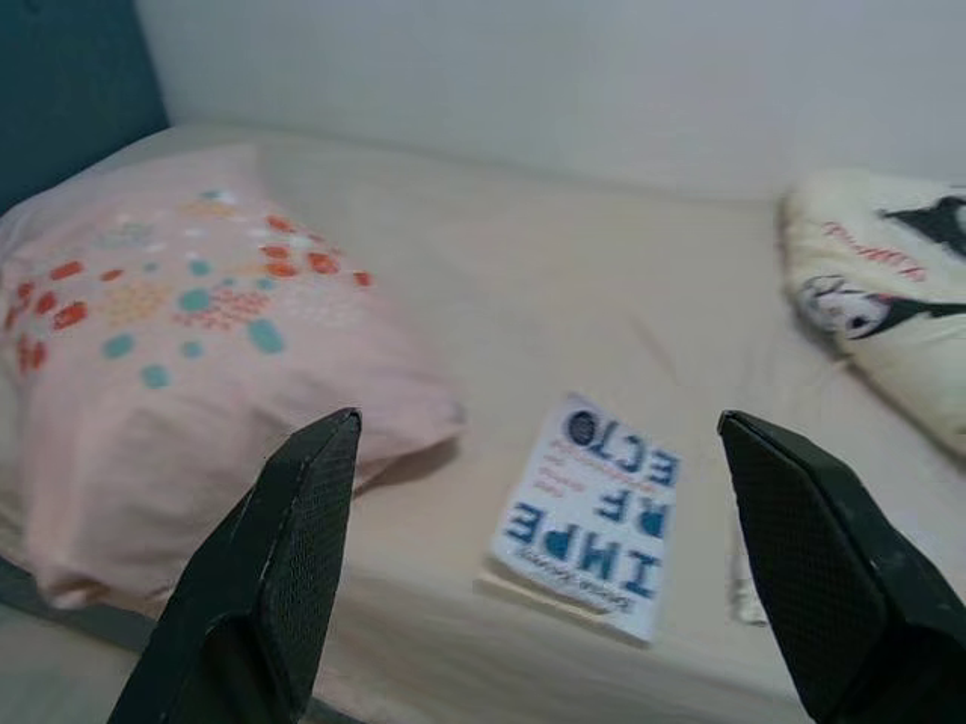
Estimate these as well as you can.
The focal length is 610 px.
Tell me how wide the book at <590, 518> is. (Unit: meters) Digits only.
0.142
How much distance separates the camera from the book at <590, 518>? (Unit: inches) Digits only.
21.6
